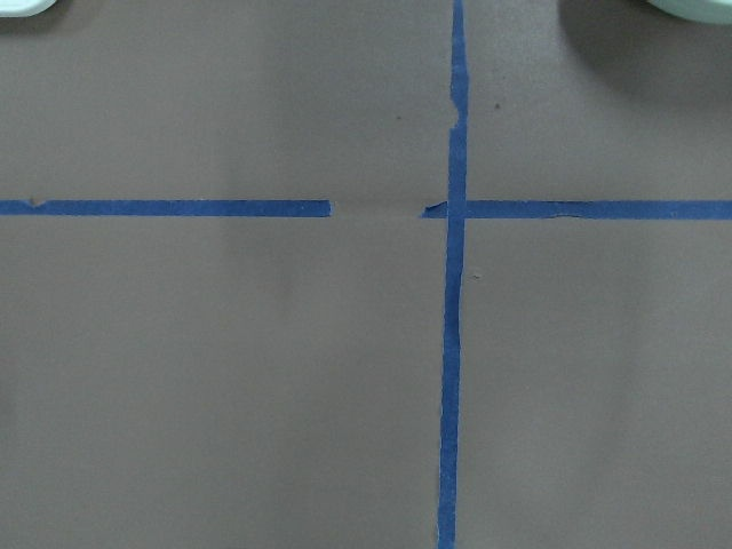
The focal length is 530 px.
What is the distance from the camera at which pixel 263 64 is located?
0.315 m

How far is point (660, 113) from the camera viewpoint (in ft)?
0.923

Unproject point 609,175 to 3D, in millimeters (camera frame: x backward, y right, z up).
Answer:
(-285, 130, 52)

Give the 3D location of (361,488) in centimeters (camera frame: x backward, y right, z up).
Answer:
(-30.2, -0.3, -12.4)

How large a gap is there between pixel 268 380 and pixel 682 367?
0.745 ft

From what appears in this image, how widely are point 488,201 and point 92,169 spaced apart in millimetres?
244

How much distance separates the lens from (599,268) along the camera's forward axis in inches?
11.21

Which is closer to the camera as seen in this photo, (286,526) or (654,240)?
(654,240)

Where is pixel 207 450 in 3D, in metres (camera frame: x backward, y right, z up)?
(-0.317, -0.096, -0.106)

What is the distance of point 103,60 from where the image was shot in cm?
33.1

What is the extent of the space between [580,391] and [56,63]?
1.227 feet

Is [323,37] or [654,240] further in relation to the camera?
[323,37]

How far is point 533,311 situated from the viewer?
29.0 centimetres

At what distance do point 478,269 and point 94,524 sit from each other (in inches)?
11.10

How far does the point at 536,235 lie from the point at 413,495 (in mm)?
161

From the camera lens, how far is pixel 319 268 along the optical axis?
308mm

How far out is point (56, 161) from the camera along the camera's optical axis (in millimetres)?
335

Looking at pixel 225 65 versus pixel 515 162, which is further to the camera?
pixel 225 65

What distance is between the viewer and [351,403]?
0.304 meters

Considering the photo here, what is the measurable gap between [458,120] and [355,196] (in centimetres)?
7.2

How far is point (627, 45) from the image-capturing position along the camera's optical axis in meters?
0.284
